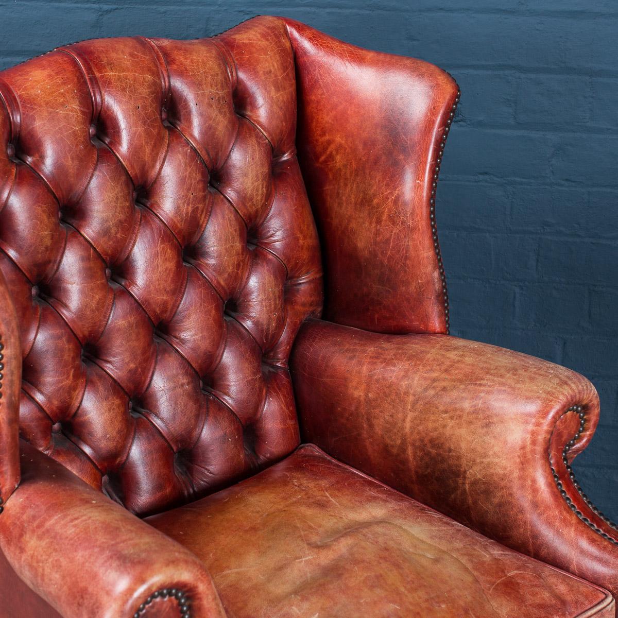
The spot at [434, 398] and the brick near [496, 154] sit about 0.74 m from each other.
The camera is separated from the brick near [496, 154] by 2.21 m.
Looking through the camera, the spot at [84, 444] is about 1.63 m away.
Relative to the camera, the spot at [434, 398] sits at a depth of 1.63 m.
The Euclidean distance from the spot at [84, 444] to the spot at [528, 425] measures 0.60 m.
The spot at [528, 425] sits 1.55 m from the camera.
